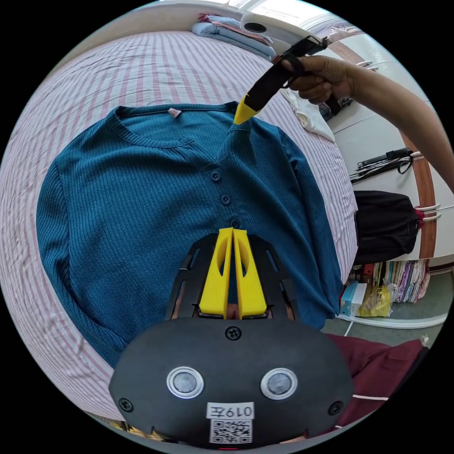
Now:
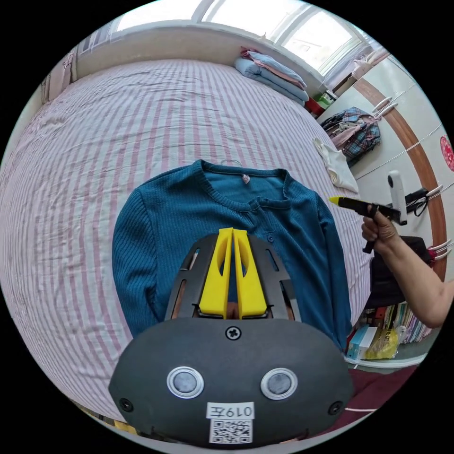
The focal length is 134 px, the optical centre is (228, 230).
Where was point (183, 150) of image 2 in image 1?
[107, 106]
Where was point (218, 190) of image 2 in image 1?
[137, 132]
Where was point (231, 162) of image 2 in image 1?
[160, 102]
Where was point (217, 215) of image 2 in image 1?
[134, 157]
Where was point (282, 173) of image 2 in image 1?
[232, 107]
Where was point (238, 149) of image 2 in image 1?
[172, 90]
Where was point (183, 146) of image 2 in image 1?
[108, 102]
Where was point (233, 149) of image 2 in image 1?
[166, 90]
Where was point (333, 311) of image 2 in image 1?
[319, 271]
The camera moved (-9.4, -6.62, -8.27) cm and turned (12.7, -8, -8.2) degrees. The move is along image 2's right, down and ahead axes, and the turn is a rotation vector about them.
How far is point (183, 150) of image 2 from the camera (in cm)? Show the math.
In image 1: (107, 106)
Lens distortion: too large to triangulate
Depth by eye ≈ 32.4 cm
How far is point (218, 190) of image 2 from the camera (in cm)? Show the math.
In image 1: (137, 132)
Lens distortion: too large to triangulate
Depth by eye ≈ 32.2 cm
